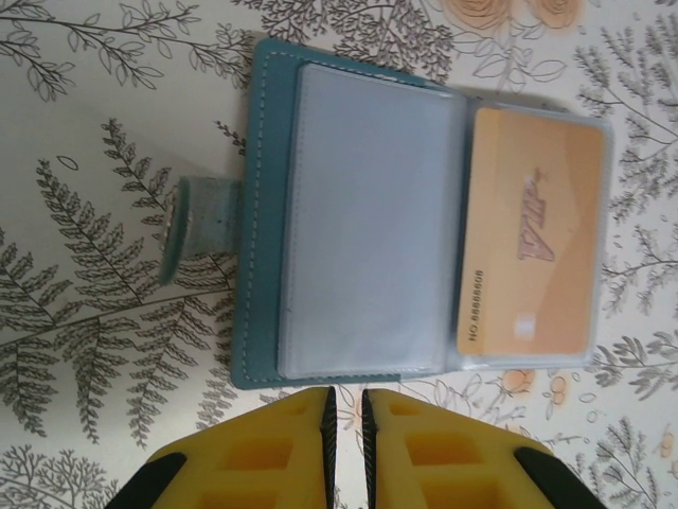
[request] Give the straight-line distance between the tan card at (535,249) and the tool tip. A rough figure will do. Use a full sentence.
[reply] From the fingertips, the distance to the tan card at (535,249) comes to 9 cm.
